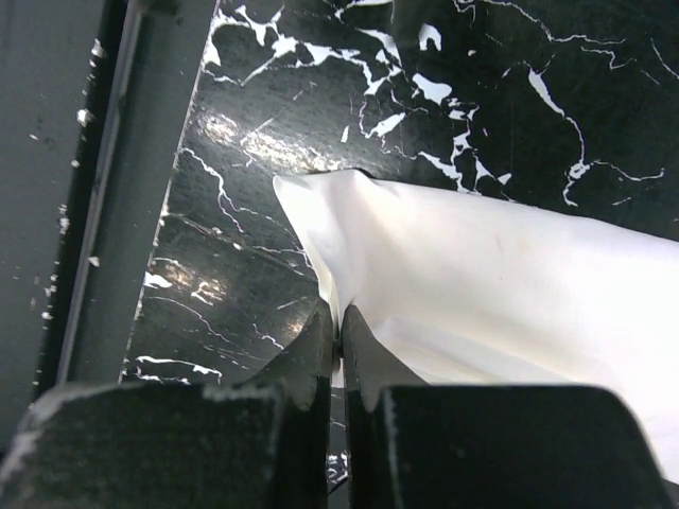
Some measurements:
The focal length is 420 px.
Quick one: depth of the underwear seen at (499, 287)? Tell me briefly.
The range from the camera to the underwear seen at (499, 287) is 15.7 cm.
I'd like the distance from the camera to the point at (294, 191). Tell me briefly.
From the viewpoint of this photo, the point at (294, 191) is 16.1 cm away.
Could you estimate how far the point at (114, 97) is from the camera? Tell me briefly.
The camera is separated from the point at (114, 97) by 17.5 cm.
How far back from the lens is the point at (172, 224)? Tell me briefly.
From where the picture was taken, the point at (172, 224) is about 18.1 cm away.
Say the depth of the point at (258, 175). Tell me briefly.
Relative to the camera, the point at (258, 175) sits at a depth of 16.9 cm.
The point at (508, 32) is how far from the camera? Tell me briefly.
In camera coordinates, the point at (508, 32) has a depth of 14.2 cm.
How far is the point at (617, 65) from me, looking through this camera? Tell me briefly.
The point at (617, 65) has a depth from the camera of 13.9 cm.
